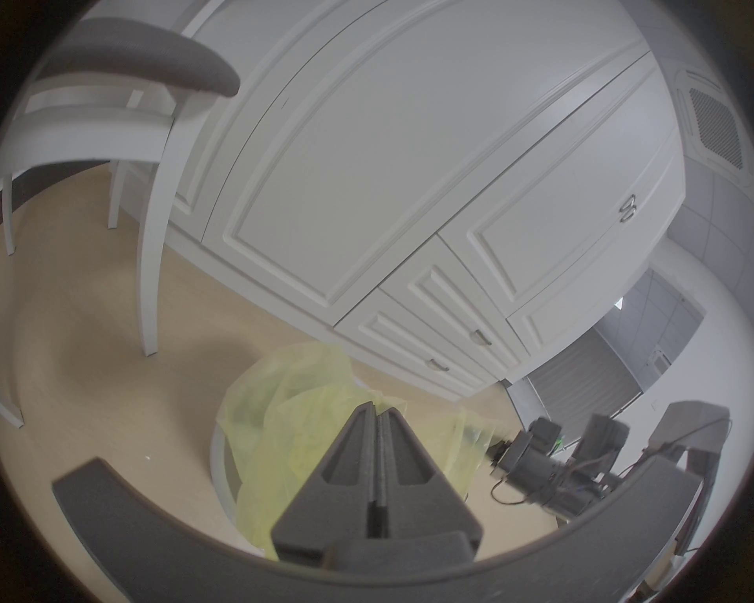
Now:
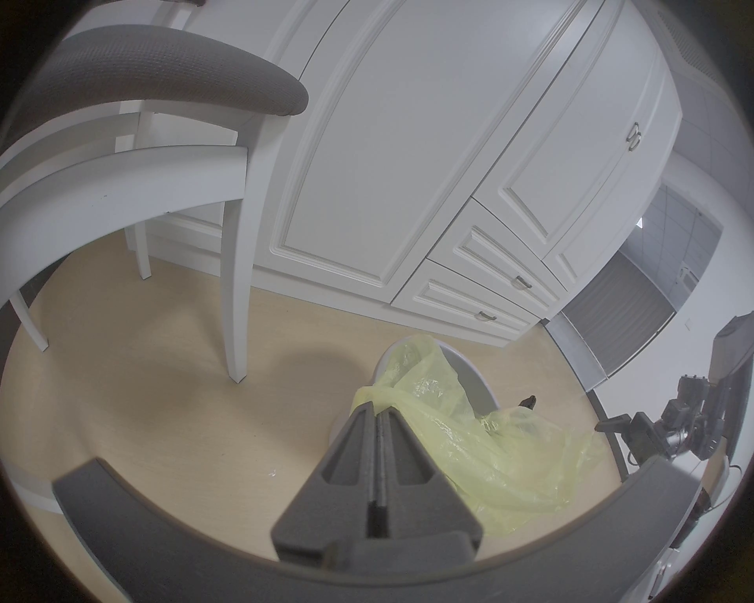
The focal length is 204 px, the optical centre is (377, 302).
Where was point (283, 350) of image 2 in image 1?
[204, 341]
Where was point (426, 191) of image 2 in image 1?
[387, 216]
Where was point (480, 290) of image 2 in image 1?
[433, 336]
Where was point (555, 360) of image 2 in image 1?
[509, 424]
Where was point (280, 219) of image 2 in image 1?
[239, 209]
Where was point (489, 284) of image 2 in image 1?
[444, 331]
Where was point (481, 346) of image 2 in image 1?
[429, 395]
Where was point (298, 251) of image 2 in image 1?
[249, 247]
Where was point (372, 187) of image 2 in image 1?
[333, 200]
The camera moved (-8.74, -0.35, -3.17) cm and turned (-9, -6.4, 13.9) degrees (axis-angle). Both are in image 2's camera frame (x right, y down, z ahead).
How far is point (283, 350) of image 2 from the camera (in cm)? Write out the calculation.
Same point in image 1: (204, 341)
Lens distortion: too large to triangulate
Depth by eye ≈ 42.6 cm
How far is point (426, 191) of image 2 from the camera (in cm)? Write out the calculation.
Same point in image 1: (387, 216)
Lens distortion: too large to triangulate
Depth by eye ≈ 38.2 cm
